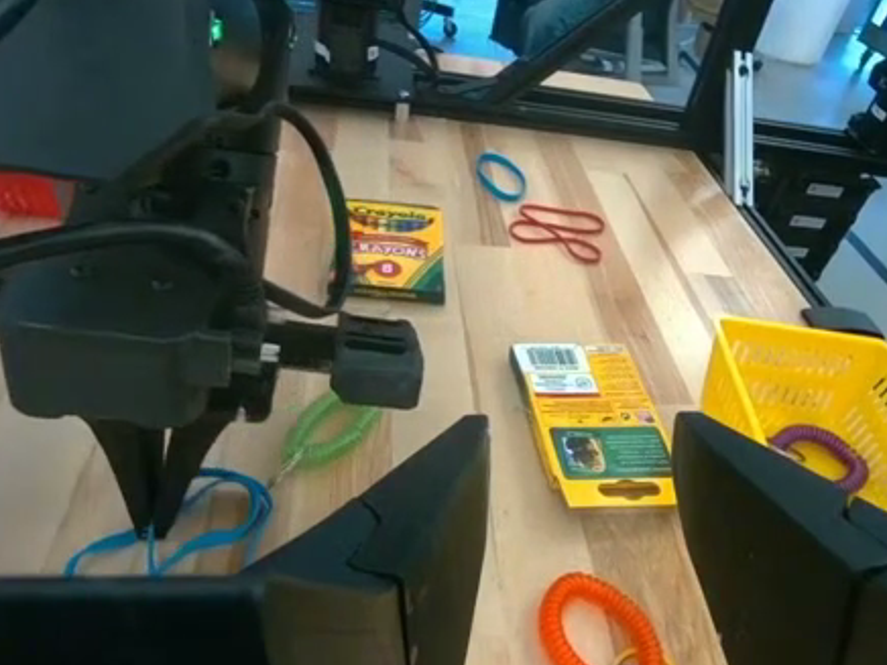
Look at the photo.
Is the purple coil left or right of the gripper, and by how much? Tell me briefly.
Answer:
My estimate is 140 millimetres to the right.
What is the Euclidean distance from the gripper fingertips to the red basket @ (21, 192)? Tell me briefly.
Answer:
I estimate 426 millimetres.
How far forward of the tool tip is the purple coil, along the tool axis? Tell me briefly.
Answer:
Around 236 millimetres to go.
